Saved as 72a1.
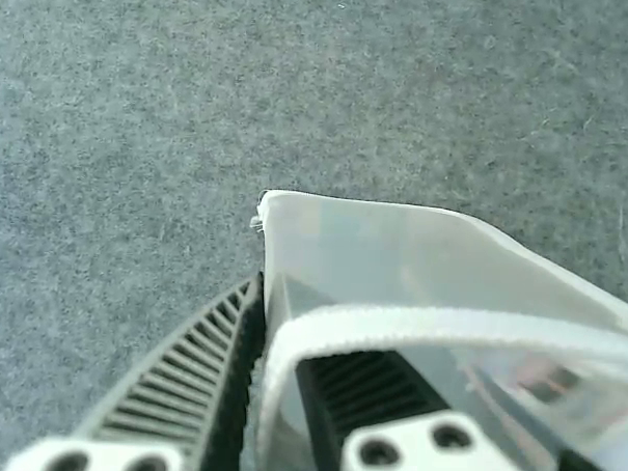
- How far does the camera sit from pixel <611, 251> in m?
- approximately 0.277 m
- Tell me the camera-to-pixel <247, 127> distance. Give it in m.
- approximately 0.313 m
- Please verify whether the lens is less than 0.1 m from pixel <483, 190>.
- nope
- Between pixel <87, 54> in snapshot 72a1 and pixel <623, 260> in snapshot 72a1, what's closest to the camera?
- pixel <623, 260> in snapshot 72a1
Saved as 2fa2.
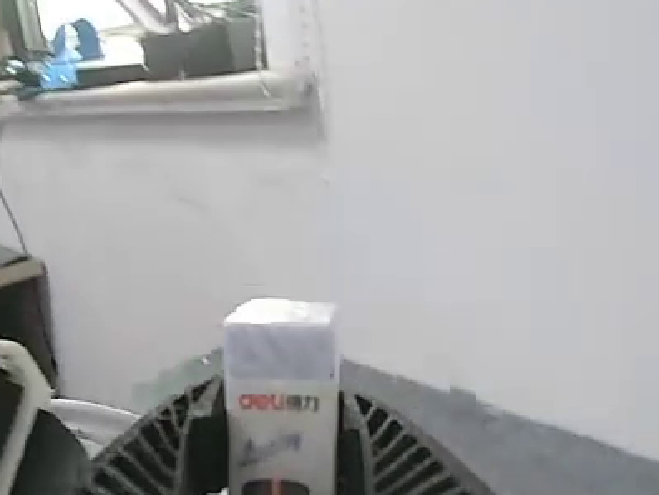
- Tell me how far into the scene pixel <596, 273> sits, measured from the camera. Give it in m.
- approximately 0.482 m
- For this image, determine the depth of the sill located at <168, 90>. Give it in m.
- approximately 0.714 m
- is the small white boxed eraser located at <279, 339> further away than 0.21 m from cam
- nope
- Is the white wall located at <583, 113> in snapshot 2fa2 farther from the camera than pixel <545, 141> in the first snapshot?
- yep
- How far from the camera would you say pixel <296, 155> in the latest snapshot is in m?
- approximately 0.657 m
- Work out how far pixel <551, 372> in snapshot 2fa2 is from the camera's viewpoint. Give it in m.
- approximately 0.527 m
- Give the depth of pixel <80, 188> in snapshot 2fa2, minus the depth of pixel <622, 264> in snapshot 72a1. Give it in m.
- 0.687 m
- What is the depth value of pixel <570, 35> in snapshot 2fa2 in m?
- approximately 0.451 m
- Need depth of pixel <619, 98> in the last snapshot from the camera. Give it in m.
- approximately 0.440 m
